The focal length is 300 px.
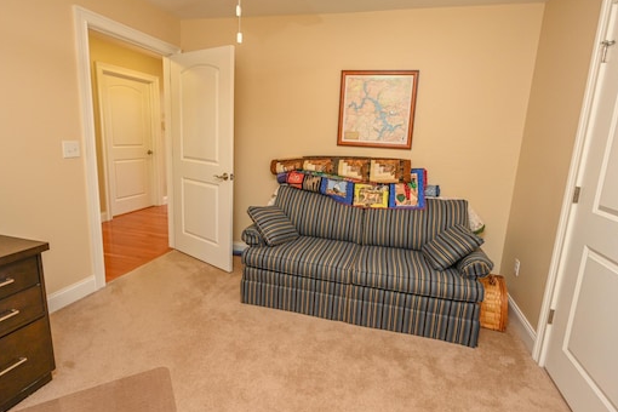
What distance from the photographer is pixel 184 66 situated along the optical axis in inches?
111

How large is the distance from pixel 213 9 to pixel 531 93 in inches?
110

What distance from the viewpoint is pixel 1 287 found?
4.50 ft

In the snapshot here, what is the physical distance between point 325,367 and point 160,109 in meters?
4.71

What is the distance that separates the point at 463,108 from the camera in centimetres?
248

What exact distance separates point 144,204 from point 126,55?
7.37ft

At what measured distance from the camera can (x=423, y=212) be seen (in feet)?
8.05

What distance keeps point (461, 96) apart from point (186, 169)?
2.64m

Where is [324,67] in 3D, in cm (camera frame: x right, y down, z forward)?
(15, -129, 273)

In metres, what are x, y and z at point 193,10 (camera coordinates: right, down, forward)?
(-1.06, -1.81, 2.72)

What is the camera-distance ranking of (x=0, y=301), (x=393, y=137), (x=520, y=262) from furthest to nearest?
(x=393, y=137), (x=520, y=262), (x=0, y=301)

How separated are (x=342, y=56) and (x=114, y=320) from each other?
9.01 feet

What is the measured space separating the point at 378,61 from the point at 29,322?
2.89 m

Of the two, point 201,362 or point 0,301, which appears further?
point 201,362

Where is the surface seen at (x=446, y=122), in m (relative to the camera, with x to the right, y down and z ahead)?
(1.19, -0.72, 2.54)

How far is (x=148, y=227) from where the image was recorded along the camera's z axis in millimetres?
4135

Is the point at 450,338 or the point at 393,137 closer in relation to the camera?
the point at 450,338

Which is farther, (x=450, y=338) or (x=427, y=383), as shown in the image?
(x=450, y=338)

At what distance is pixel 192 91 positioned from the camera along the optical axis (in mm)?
2817

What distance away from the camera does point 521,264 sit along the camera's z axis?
223cm

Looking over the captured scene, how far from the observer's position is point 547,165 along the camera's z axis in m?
1.94

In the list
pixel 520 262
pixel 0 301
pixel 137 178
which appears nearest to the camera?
pixel 0 301

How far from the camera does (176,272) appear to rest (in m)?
2.88
